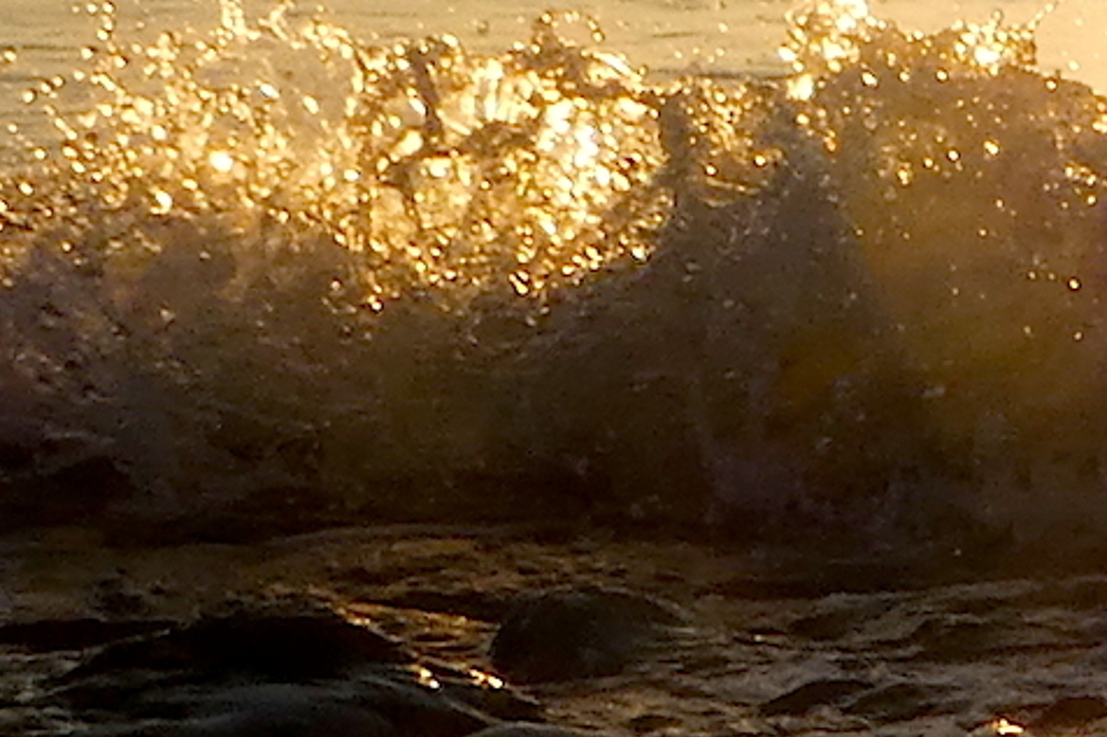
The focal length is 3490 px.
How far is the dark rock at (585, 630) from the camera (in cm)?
670.7
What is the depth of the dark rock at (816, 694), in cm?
635.2
